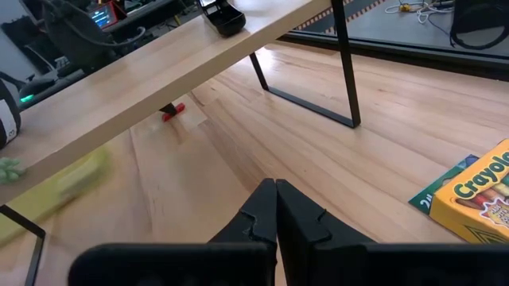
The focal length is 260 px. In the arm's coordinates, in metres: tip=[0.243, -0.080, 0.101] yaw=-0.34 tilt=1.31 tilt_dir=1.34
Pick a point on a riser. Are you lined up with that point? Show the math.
Riser: pixel (205, 65)
Going straight down, the gripper lands: below the picture
Offset right in the picture ≈ -0.034 m
Offset up in the picture ≈ 0.098 m
Picture right, in the arm's axes = (cos(yaw), sin(yaw)) = (cos(-0.34), sin(-0.34)) = (0.943, -0.333)
Picture up, in the arm's axes = (-sin(yaw), cos(yaw)) = (0.333, 0.943)
Move = offset right × picture right + offset up × picture up = -0.034 × (0.943, -0.333) + 0.098 × (0.333, 0.943) = (0.001, 0.104) m
Target = tip + move = (0.243, -0.080) + (0.001, 0.104) = (0.244, 0.024) m
Length of the move = √(0.001² + 0.104²) = 0.104 m
Lined up (within 0.02 m)? 0.104 ≥ 0.02, so no
